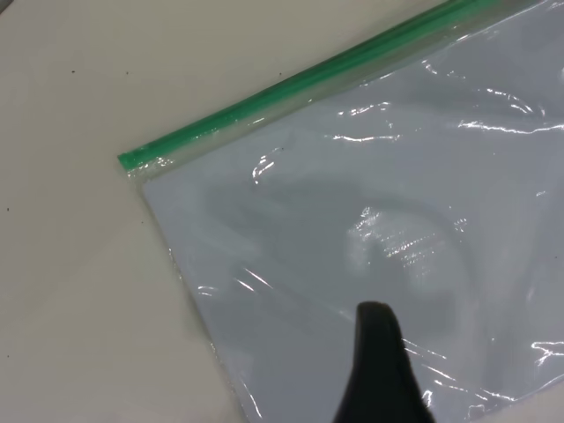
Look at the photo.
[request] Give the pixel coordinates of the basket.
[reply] Basket not found
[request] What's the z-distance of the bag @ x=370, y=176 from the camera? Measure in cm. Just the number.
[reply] 33.2
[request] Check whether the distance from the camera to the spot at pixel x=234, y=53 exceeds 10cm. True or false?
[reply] True
